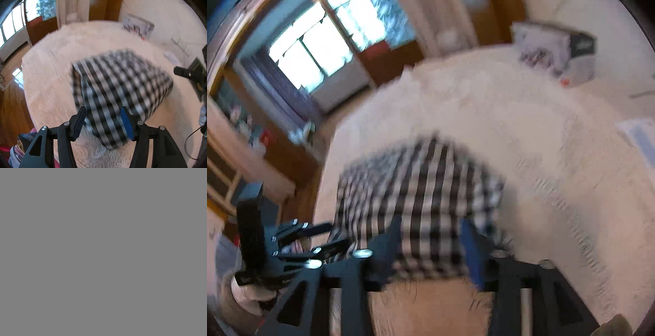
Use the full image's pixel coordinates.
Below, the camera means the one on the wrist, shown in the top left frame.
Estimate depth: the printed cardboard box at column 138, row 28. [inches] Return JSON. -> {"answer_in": 14.9}
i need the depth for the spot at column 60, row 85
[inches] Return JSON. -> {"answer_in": 6.8}
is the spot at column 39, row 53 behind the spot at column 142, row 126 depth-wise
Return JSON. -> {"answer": true}
